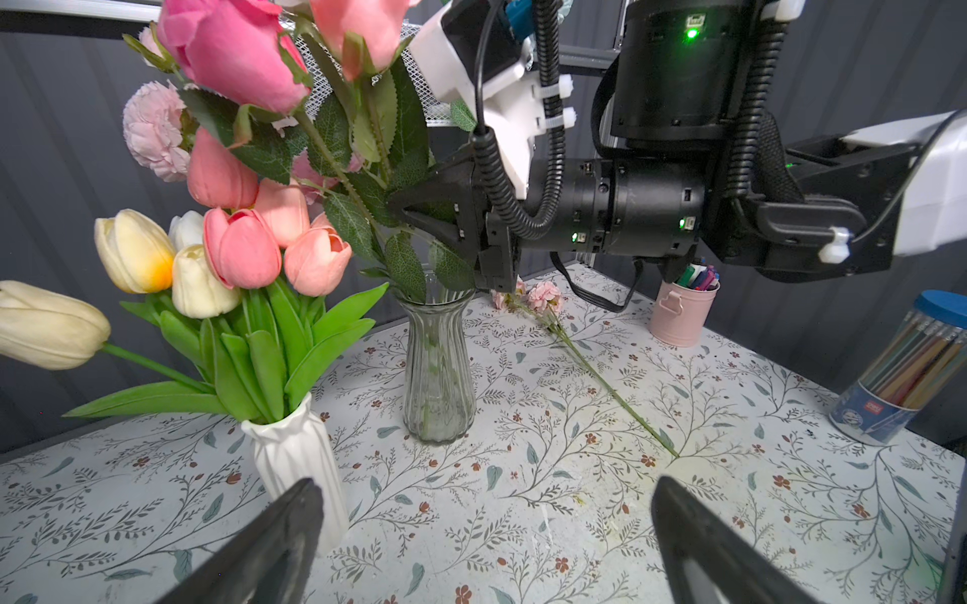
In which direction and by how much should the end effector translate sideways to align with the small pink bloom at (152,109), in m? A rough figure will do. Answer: left 0.25 m
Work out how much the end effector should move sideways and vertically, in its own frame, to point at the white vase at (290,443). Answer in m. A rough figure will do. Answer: left 0.16 m, down 0.13 m
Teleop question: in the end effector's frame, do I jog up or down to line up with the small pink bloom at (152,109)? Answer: up
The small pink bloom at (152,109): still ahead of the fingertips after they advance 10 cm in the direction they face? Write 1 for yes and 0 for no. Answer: 1
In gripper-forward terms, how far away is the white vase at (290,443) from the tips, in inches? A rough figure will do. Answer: around 5 in
